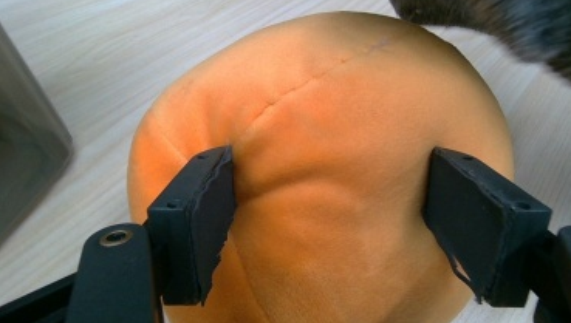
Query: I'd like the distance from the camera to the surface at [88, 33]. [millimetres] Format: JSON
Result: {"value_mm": 261}
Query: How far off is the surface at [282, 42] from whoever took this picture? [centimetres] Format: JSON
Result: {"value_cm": 10.5}
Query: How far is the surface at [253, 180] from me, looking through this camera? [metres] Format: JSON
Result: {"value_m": 0.094}
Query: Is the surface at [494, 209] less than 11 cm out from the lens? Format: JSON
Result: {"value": true}
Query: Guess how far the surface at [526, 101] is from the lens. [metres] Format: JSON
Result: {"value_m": 0.216}
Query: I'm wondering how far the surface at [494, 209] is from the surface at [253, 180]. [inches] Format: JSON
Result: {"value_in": 2.3}
